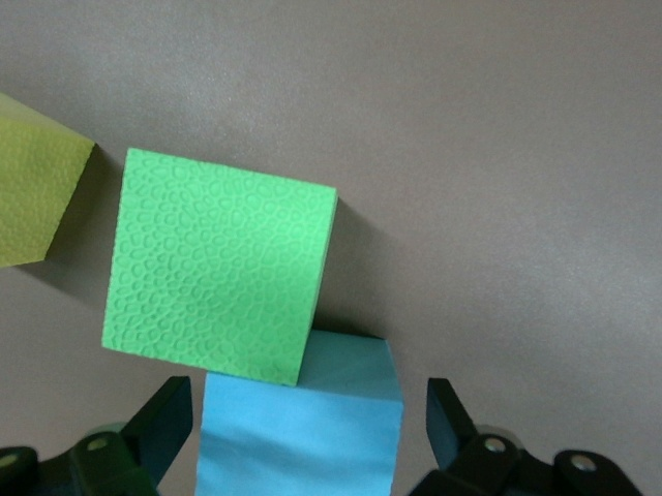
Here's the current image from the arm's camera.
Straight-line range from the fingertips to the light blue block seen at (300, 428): 45 mm.
